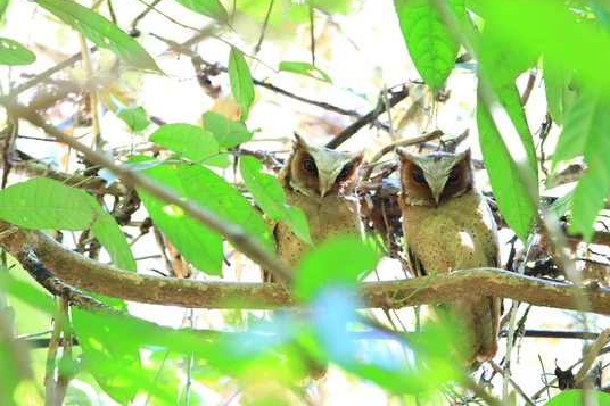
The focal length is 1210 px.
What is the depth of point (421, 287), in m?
1.13
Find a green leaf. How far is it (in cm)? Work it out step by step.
Position in the image: (507, 165)
Endpoints: (497, 93), (521, 239)
Size in the image = sqrt((521 - 497)**2 + (239 - 93)**2) = 148 px
True size ~ 12.9 cm
Depth = focal length * true size / size in the image = 1210 * 12.9 / 148 = 105.5 cm
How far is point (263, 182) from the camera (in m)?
1.09
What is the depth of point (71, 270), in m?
1.16
